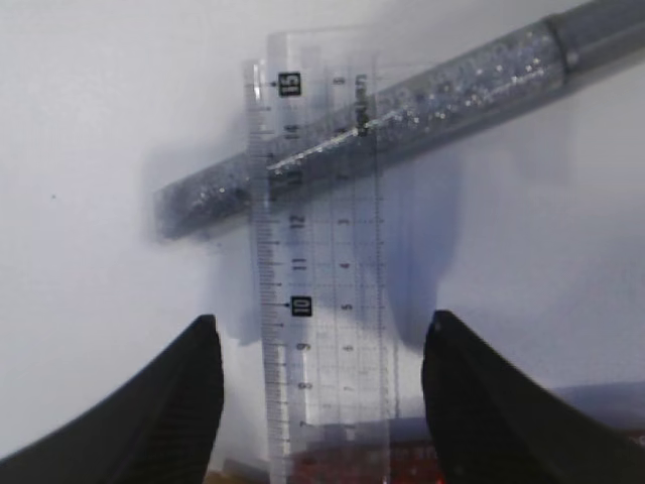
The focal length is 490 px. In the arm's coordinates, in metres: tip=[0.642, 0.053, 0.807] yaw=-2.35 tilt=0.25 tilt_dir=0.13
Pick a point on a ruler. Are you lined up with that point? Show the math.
Ruler: at (317, 262)
Going straight down, the gripper lands at: (319, 326)
Error right in the image ≈ 0.001 m
Error up in the image ≈ 0.018 m
Image right, in the arm's axes = (cos(yaw), sin(yaw)) = (cos(-2.35), sin(-2.35)) = (-0.703, -0.711)
Image up, in the arm's axes = (-sin(yaw), cos(yaw)) = (0.711, -0.703)
Move = error right * image right + error up * image up = 0.001 * (-0.703, -0.711) + 0.018 * (0.711, -0.703) = (0.012, -0.013) m
Target = tip + move = (0.642, 0.053) + (0.012, -0.013) = (0.654, 0.040) m
Length of the move = sqrt(0.012^2 + (-0.013)^2) = 0.018 m
Lined up (within 0.02 m)? 0.018 < 0.02, so yes
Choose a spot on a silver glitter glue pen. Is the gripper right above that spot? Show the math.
Silver glitter glue pen: at (423, 101)
Going straight down, the gripper lands at: (319, 326)
Error right in the image ≈ 0.022 m
Error up in the image ≈ 0.054 m
Image right, in the arm's axes = (cos(yaw), sin(yaw)) = (cos(-2.35), sin(-2.35)) = (-0.703, -0.711)
Image up, in the arm's axes = (-sin(yaw), cos(yaw)) = (0.711, -0.703)
Move = error right * image right + error up * image up = 0.022 * (-0.703, -0.711) + 0.054 * (0.711, -0.703) = (0.023, -0.054) m
Target = tip + move = (0.642, 0.053) + (0.023, -0.054) = (0.665, -0.001) m
Length of the move = sqrt(0.023^2 + (-0.054)^2) = 0.059 m
Lined up (within 0.02 m)? 0.059 >= 0.02, so no
